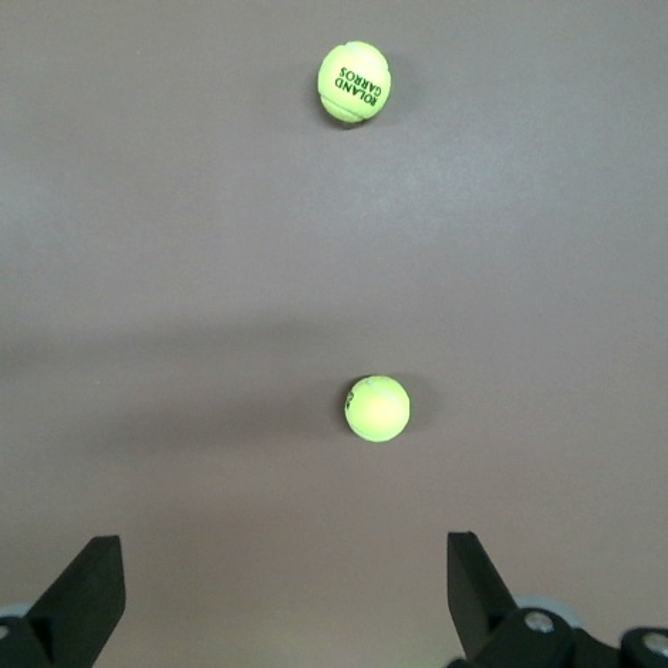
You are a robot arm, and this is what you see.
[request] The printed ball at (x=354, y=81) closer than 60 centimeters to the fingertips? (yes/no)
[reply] yes
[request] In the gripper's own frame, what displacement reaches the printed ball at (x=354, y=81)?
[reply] right by 4.4 centimeters, up by 25.7 centimeters, forward by 36.6 centimeters
